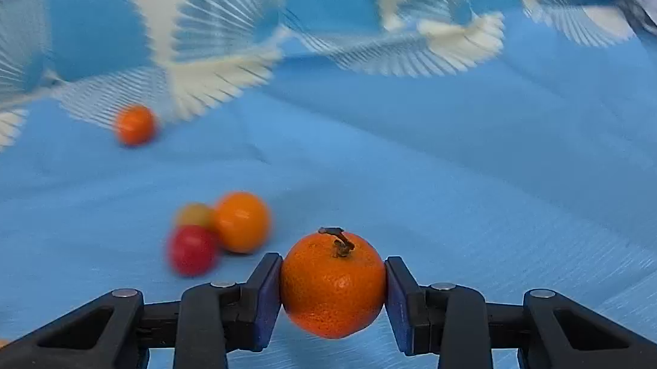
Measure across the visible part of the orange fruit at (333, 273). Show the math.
Real size ≈ 3.2 cm
Edge pixels: (333, 228), (333, 338)
Size in pixels = 338 - 228 = 110 px
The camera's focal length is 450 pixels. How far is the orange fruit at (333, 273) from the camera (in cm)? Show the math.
Depth = focal length × real size / size in pixels = 450 × 3.2 / 110 = 13.1 cm
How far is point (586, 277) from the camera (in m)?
0.213
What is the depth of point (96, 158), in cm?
35.7
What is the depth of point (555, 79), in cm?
44.1
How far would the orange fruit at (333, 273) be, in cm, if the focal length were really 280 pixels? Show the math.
Depth = focal length × real size / size in pixels = 280 × 3.2 / 110 = 8.1 cm
